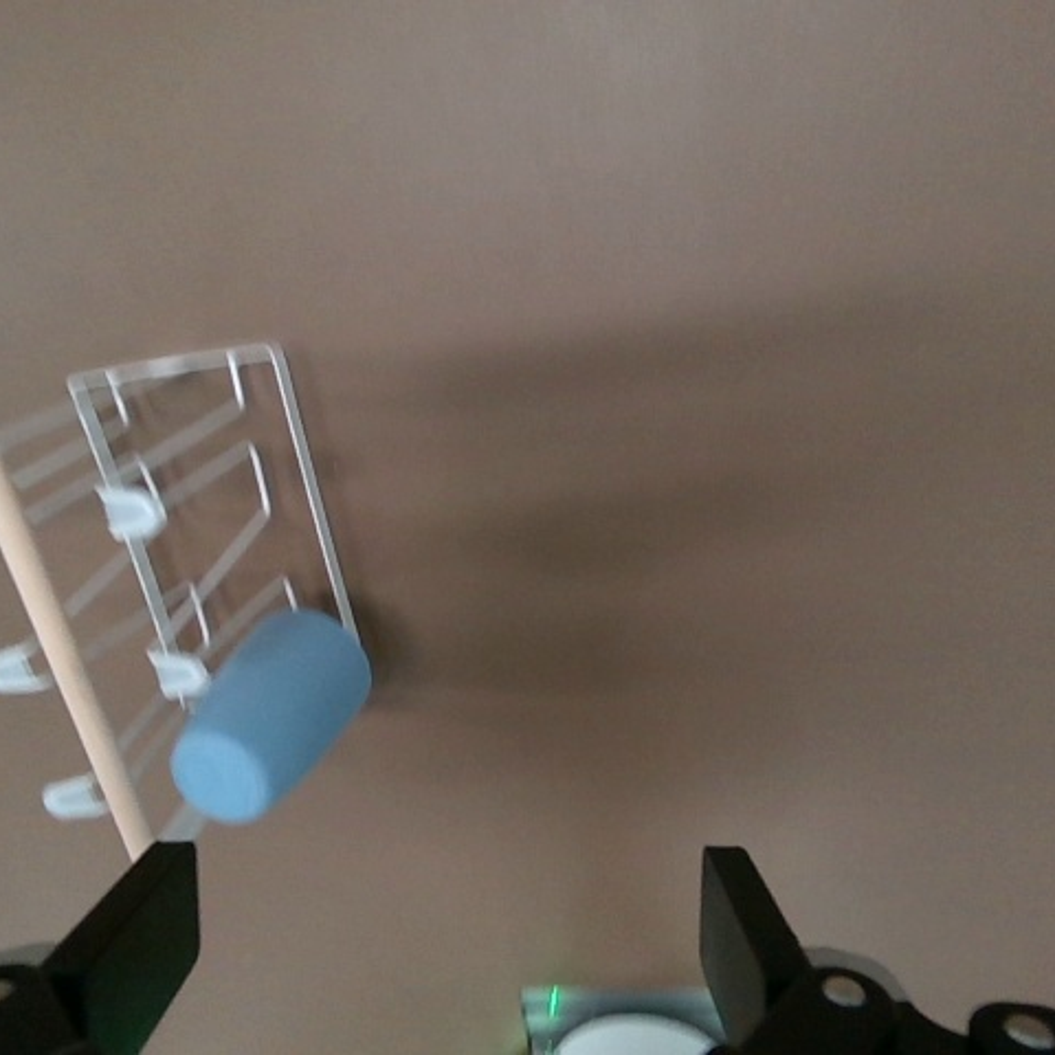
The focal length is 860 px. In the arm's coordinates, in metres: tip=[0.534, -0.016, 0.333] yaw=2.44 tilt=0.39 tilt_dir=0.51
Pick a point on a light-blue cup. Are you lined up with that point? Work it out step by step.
Light-blue cup: pixel (271, 717)
Going straight down, the gripper lands at: (574, 382)
Gap right in the image ≈ -0.140 m
Gap up in the image ≈ -0.137 m
Image right, in the arm's axes = (cos(yaw), sin(yaw)) = (cos(2.44), sin(2.44)) = (-0.764, 0.645)
Image up, in the arm's axes = (-sin(yaw), cos(yaw)) = (-0.645, -0.764)
Move = gap right × image right + gap up × image up = -0.140 × (-0.764, 0.645) + (-0.137) × (-0.645, -0.764) = (0.195, 0.014) m
Goal = tip + move = (0.534, -0.016) + (0.195, 0.014) = (0.729, -0.002) m
Distance to move = √(0.195² + 0.014²) = 0.196 m
Lined up (within 0.02 m)? 0.196 ≥ 0.02, so no
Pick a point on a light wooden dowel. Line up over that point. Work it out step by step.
Light wooden dowel: pixel (40, 627)
Going straight down, the gripper lands at: (574, 382)
Gap right in the image ≈ -0.218 m
Gap up in the image ≈ -0.065 m
Image right, in the arm's axes = (cos(yaw), sin(yaw)) = (cos(2.44), sin(2.44)) = (-0.764, 0.645)
Image up, in the arm's axes = (-sin(yaw), cos(yaw)) = (-0.645, -0.764)
Move = gap right × image right + gap up × image up = -0.218 × (-0.764, 0.645) + (-0.065) × (-0.645, -0.764) = (0.208, -0.091) m
Goal = tip + move = (0.534, -0.016) + (0.208, -0.091) = (0.742, -0.107) m
Distance to move = √(0.208² + (-0.091)²) = 0.227 m
Lined up before moving (within 0.02 m)? 0.227 ≥ 0.02, so no
